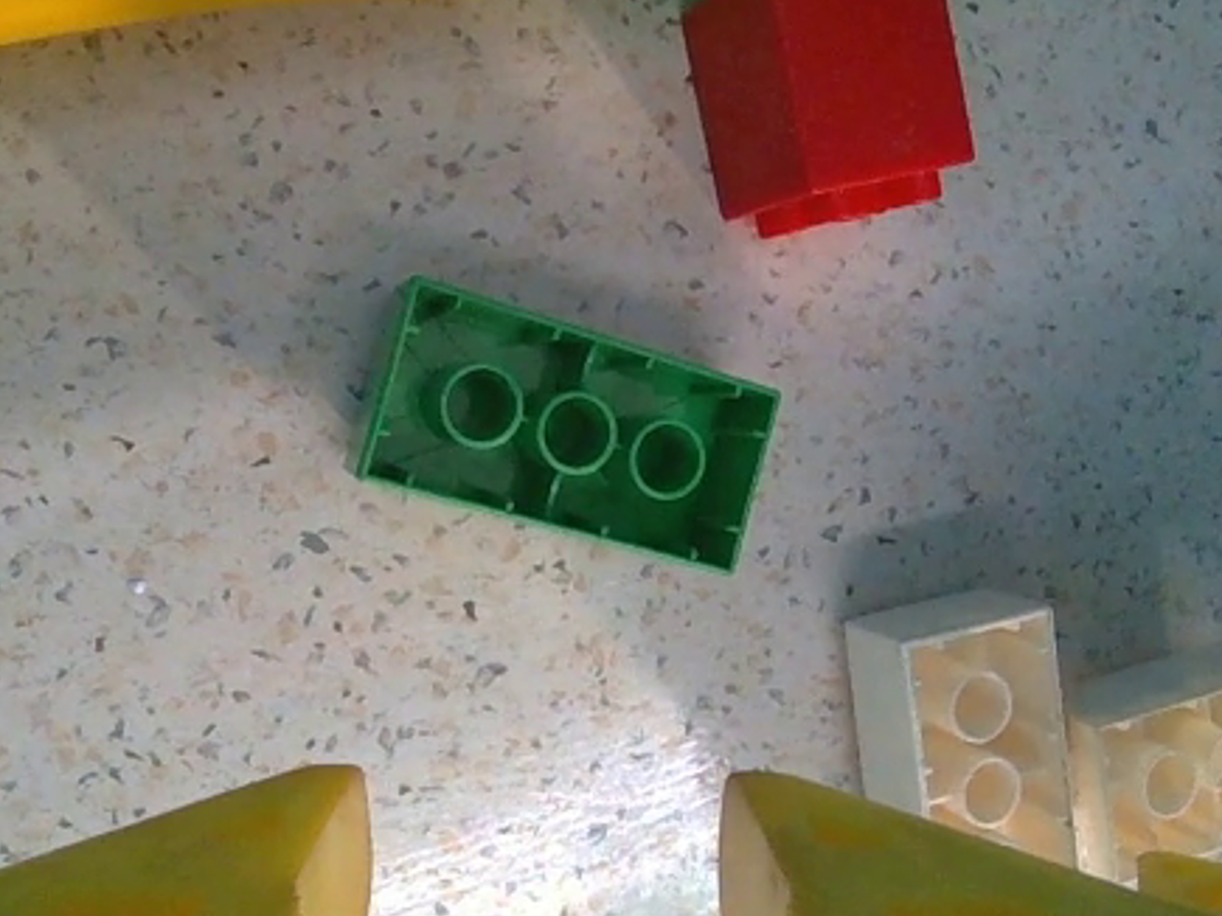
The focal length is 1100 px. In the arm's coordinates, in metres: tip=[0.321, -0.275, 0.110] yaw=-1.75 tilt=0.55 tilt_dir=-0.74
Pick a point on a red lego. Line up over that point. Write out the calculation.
Red lego: at (824, 63)
Where the gripper would land: (368, 625)
Error right in the picture ≈ 0.066 m
Error up in the picture ≈ 0.091 m
Picture right, in the arm's axes = (cos(yaw), sin(yaw)) = (cos(-1.75), sin(-1.75)) = (-0.178, -0.984)
Picture up, in the arm's axes = (-sin(yaw), cos(yaw)) = (0.984, -0.178)
Move = error right × picture right + error up × picture up = 0.066 × (-0.178, -0.984) + 0.091 × (0.984, -0.178) = (0.078, -0.081) m
Goal = tip + move = (0.321, -0.275) + (0.078, -0.081) = (0.399, -0.356) m
Distance to move = √(0.078² + (-0.081)²) = 0.112 m
Already lined up (within 0.02 m)? 0.112 ≥ 0.02, so no
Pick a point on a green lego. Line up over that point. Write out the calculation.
Green lego: at (518, 414)
Where the gripper would land: (368, 625)
Error right in the picture ≈ 0.020 m
Error up in the picture ≈ 0.036 m
Picture right, in the arm's axes = (cos(yaw), sin(yaw)) = (cos(-1.75), sin(-1.75)) = (-0.178, -0.984)
Picture up, in the arm's axes = (-sin(yaw), cos(yaw)) = (0.984, -0.178)
Move = error right × picture right + error up × picture up = 0.020 × (-0.178, -0.984) + 0.036 × (0.984, -0.178) = (0.032, -0.026) m
Goal = tip + move = (0.321, -0.275) + (0.032, -0.026) = (0.353, -0.301) m
Distance to move = √(0.032² + (-0.026)²) = 0.041 m
Already lined up (within 0.02 m)? 0.041 ≥ 0.02, so no
